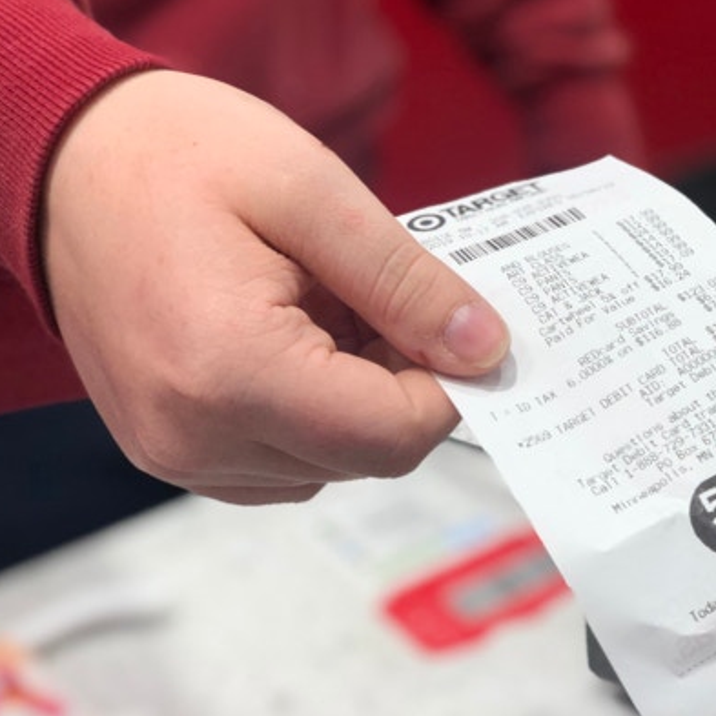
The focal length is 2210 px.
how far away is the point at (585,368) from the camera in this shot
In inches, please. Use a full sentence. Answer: The camera's distance to the point at (585,368) comes out to 24.9 inches.
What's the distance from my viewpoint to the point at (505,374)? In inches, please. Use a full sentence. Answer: The distance from the camera to the point at (505,374) is 24.8 inches.
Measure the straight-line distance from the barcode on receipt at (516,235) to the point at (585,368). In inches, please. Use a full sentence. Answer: The vector from the barcode on receipt at (516,235) to the point at (585,368) has a length of 2.1 inches.
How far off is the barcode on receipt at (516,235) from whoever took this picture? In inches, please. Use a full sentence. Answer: The z-distance from the camera to the barcode on receipt at (516,235) is 26.1 inches.
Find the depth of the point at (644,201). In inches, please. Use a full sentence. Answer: The camera sees the point at (644,201) at a depth of 27.0 inches.
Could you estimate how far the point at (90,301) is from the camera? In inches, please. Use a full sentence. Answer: The point at (90,301) lies at roughly 24.5 inches from the camera.
